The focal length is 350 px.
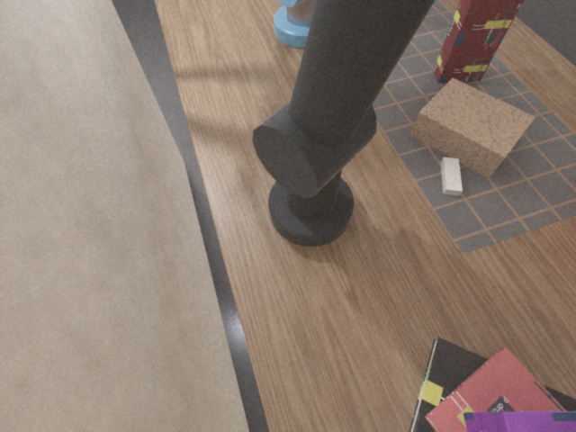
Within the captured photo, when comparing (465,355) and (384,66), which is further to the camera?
(465,355)

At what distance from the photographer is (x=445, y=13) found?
32.58 inches

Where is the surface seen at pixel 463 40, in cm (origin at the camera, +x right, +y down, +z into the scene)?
(31.7, -31.6, 62.6)

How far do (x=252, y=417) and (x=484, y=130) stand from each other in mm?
1099

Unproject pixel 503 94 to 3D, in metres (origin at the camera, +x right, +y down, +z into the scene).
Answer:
(0.426, -0.241, 0.686)

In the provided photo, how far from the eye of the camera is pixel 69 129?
0.44m

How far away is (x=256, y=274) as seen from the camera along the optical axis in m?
0.51

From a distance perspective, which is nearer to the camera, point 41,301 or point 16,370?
point 16,370

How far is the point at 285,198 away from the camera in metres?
0.52

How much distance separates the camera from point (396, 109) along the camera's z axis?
672 mm

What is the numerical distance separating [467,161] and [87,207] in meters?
0.58

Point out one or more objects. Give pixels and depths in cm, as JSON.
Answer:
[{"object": "block", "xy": [451, 176], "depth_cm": 57.4}, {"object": "box", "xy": [471, 126], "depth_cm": 57.2}]

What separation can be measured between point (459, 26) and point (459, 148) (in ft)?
0.72

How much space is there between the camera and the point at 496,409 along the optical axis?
0.39m

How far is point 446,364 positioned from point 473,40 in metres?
0.56

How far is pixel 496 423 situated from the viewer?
0.33 m

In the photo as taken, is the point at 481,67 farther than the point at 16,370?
Yes

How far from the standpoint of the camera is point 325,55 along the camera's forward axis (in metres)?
0.26
